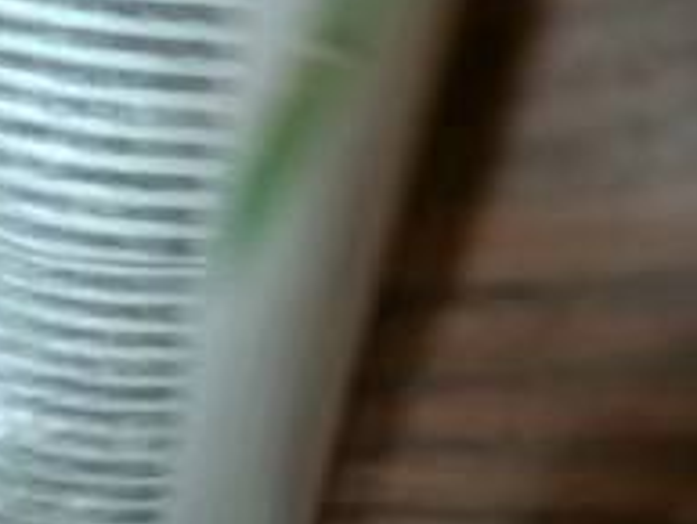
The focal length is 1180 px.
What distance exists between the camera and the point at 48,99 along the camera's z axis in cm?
6.6

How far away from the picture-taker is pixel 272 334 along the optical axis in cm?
8.0

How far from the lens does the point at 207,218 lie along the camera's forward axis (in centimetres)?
7.2

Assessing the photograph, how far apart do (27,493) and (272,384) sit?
0.061 feet

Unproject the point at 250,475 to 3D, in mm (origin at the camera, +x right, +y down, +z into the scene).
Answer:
(-7, 15, 85)

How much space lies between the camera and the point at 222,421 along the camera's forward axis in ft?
0.264

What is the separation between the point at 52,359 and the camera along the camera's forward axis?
7.4 centimetres

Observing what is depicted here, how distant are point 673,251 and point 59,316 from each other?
0.051 m

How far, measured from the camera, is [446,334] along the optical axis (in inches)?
4.22

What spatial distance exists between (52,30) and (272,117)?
15mm

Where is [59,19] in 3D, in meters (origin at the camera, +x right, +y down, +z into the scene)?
(-0.016, -0.014, 0.064)

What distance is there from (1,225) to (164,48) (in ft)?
0.050

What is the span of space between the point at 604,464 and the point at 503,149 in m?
0.028

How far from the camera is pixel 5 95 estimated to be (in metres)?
0.066

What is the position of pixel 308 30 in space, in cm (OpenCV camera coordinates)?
(-0.3, -1.4, 7.0)

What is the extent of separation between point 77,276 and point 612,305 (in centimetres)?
4.8

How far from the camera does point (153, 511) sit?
0.267ft

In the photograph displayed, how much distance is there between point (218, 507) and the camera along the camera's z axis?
3.32 inches
